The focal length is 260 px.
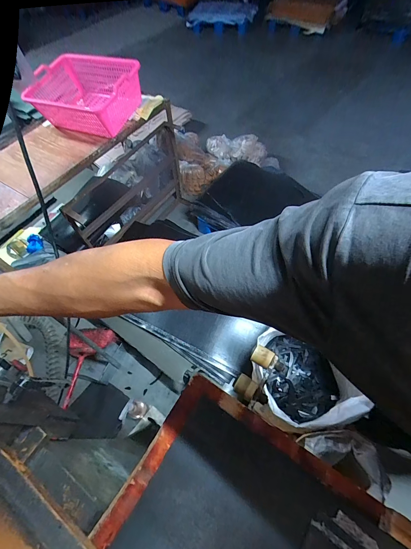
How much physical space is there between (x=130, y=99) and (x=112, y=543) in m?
1.726

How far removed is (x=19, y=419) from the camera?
428mm

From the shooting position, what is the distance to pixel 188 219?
6.808 feet

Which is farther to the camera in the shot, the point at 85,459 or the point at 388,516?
the point at 85,459

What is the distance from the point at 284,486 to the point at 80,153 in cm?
151.1

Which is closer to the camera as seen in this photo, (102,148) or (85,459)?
(85,459)

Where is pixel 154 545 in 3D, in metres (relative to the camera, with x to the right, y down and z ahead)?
(-0.077, 0.405, 0.393)

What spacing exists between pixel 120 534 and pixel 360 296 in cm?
50.2

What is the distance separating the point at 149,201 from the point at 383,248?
1961 millimetres

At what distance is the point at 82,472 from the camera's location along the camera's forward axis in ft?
1.772

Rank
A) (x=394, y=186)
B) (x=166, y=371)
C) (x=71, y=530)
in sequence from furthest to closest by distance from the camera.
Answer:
1. (x=166, y=371)
2. (x=71, y=530)
3. (x=394, y=186)

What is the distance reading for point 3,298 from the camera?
322 mm

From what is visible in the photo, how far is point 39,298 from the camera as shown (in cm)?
31.1

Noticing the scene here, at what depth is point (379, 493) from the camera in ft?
2.020

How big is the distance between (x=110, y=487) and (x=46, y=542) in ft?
0.868

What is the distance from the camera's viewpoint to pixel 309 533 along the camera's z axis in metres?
0.388

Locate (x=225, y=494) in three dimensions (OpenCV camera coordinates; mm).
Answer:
(31, 350, 418)

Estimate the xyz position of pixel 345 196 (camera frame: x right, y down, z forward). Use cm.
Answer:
(9.2, -5.2, 17.3)

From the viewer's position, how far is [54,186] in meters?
1.209

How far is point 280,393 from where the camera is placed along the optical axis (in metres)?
1.061

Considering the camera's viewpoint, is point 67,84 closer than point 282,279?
No

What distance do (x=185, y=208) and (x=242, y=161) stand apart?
2.052 ft

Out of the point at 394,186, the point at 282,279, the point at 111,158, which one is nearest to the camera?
the point at 394,186
